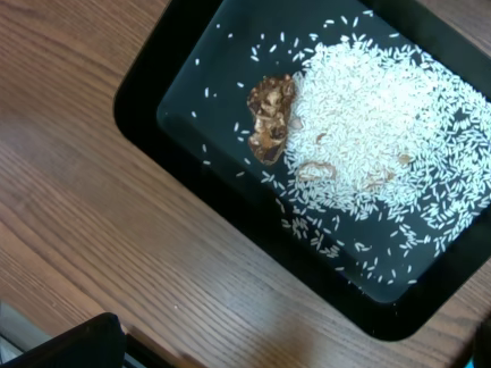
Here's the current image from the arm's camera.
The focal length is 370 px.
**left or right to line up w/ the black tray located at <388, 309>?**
right

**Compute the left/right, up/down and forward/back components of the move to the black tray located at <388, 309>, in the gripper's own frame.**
right 6.9 cm, down 12.9 cm, forward 15.3 cm

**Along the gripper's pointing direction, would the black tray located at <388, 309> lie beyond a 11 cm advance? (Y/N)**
Y

